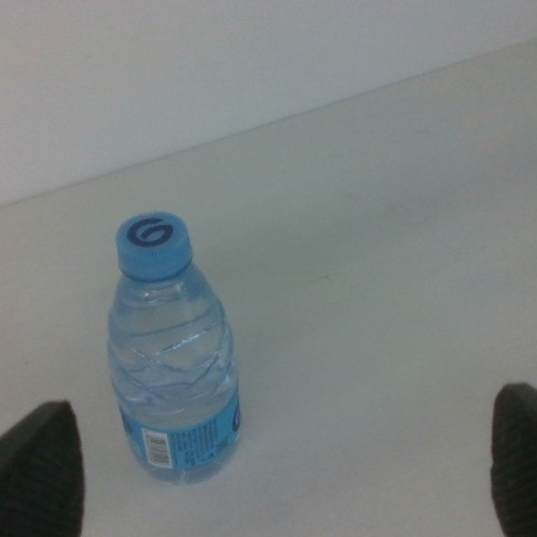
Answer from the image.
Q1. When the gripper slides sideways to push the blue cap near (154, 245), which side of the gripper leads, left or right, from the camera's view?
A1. left

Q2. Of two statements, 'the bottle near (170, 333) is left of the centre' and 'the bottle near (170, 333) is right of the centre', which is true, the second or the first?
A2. the first

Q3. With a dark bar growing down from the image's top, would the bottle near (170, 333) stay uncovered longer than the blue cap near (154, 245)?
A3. yes

